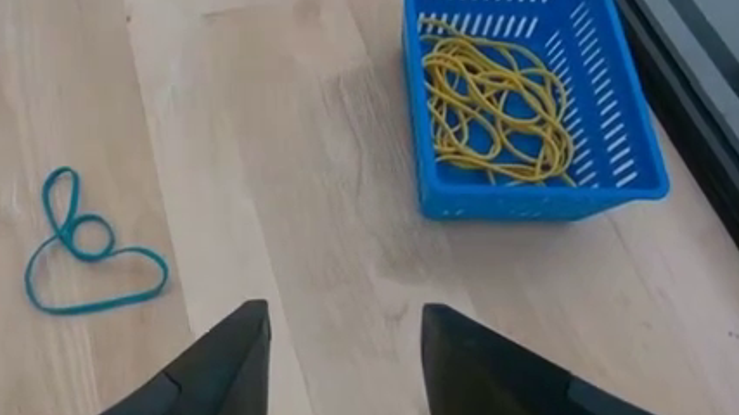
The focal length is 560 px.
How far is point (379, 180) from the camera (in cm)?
31.3
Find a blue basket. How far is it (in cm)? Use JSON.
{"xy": [528, 0], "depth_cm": 33.1}
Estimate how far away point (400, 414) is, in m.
0.263
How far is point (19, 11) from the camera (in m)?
0.346
